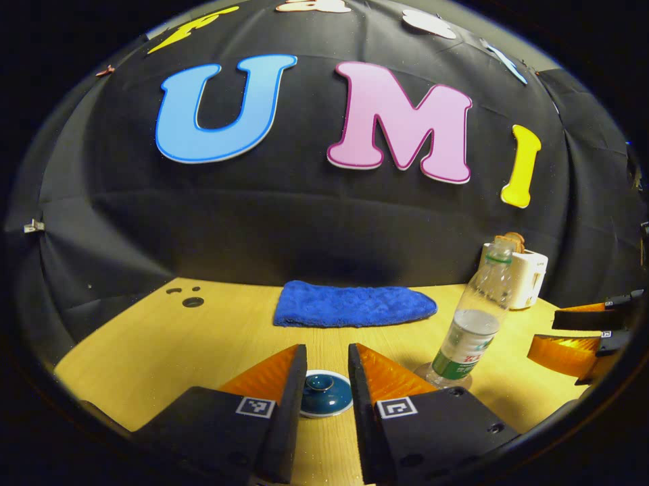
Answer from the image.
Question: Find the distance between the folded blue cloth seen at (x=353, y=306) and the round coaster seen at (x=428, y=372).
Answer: 24.5 cm

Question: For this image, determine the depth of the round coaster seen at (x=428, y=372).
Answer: 21.0 cm

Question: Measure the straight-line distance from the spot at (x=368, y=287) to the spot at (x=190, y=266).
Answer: 48.2 cm

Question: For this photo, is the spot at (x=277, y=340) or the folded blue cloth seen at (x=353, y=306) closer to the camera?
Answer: the spot at (x=277, y=340)

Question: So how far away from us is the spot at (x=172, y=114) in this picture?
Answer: 29.6 cm

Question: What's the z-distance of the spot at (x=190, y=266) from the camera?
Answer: 49.9 cm

